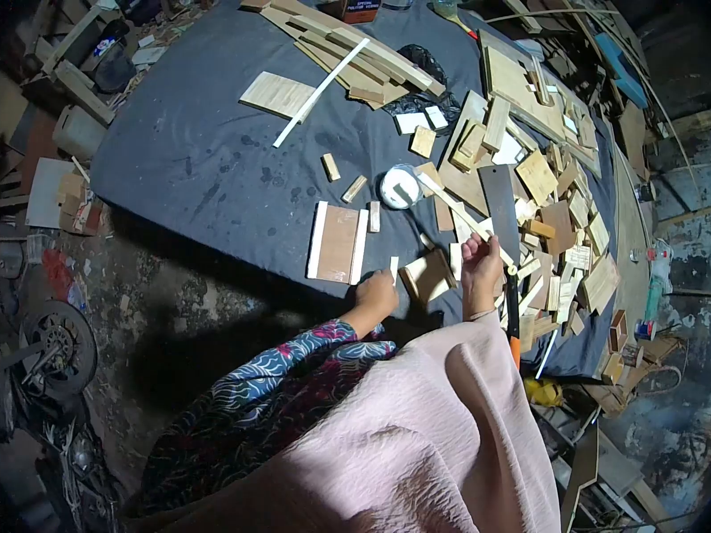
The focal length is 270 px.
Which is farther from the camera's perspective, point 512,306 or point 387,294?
point 512,306

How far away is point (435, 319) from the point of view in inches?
23.13

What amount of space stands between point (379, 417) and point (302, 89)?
64.2 cm

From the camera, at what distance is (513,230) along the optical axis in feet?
1.930

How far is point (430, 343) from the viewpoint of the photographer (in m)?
0.382

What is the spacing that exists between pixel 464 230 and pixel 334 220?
298 mm

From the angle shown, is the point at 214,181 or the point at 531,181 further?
the point at 531,181

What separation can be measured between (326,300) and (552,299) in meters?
0.955

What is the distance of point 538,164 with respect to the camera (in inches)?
23.21

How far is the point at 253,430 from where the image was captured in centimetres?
19.3

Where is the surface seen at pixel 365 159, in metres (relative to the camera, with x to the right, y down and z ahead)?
(0.021, -0.233, 0.565)

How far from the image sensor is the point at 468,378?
0.299 m

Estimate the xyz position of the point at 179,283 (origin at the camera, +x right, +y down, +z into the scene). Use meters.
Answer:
(-0.892, 0.083, 1.177)

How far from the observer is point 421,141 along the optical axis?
0.584 metres

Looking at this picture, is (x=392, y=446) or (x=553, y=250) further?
(x=553, y=250)

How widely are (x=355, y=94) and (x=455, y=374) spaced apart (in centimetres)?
61.2

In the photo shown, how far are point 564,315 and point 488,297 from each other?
18.98 inches

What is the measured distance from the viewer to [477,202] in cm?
60.9

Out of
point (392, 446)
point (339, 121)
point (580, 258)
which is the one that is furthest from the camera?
point (580, 258)

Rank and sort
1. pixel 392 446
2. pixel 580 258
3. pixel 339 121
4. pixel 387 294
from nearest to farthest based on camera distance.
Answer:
pixel 392 446 → pixel 387 294 → pixel 339 121 → pixel 580 258

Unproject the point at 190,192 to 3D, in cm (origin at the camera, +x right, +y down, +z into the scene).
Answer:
(-34.9, -15.6, 48.6)

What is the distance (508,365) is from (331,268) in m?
0.377

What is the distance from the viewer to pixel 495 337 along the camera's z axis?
37.7cm
